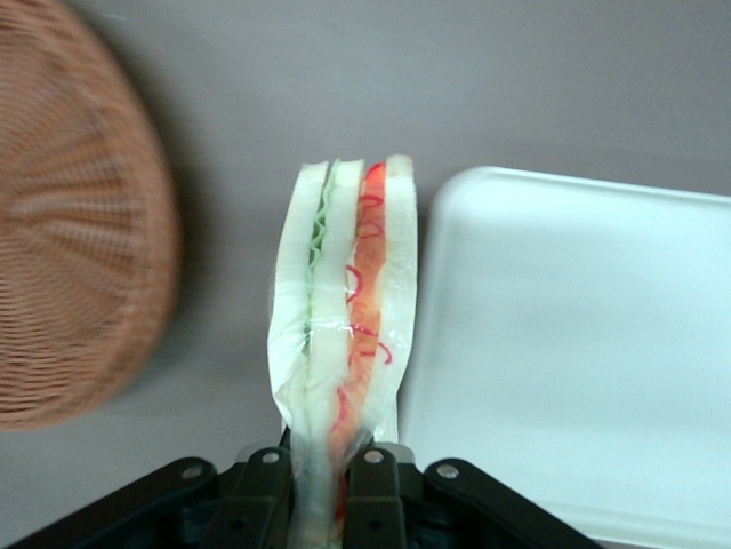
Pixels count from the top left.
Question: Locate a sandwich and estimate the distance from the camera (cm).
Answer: (343, 332), 13 centimetres

